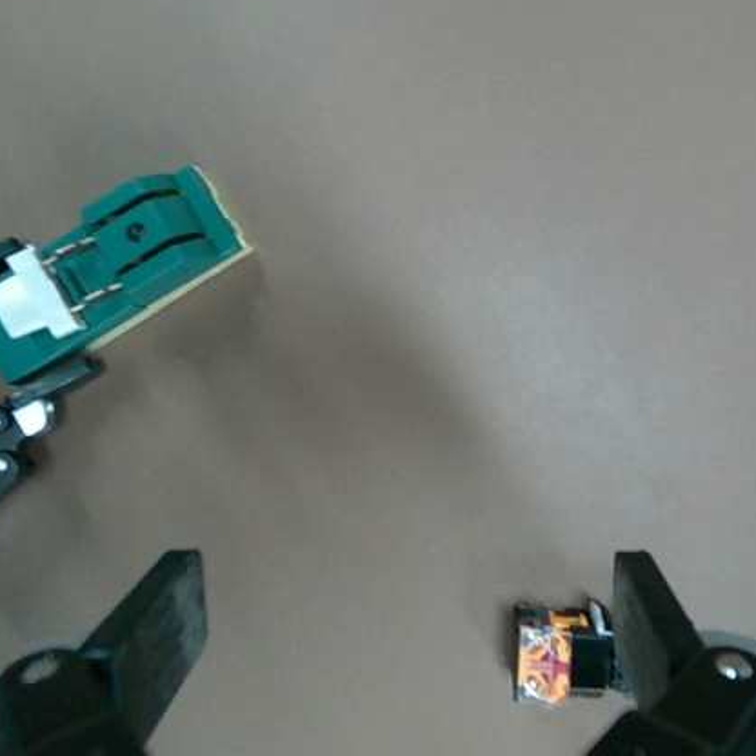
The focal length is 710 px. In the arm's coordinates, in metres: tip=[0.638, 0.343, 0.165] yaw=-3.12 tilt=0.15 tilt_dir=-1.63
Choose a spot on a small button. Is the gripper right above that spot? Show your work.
Small button: at (558, 655)
Spot straight below the gripper: (424, 457)
Offset right in the picture ≈ 0.058 m
Offset up in the picture ≈ -0.086 m
Picture right, in the arm's axes = (cos(yaw), sin(yaw)) = (cos(-3.12), sin(-3.12)) = (-1.000, -0.022)
Picture up, in the arm's axes = (-sin(yaw), cos(yaw)) = (0.022, -1.000)
Move = offset right × picture right + offset up × picture up = 0.058 × (-1.000, -0.022) + (-0.086) × (0.022, -1.000) = (-0.060, 0.085) m
Target = tip + move = (0.638, 0.343) + (-0.060, 0.085) = (0.578, 0.428) m
Length of the move = √((-0.060)² + 0.085²) = 0.104 m
Lined up (within 0.02 m)? 0.104 ≥ 0.02, so no
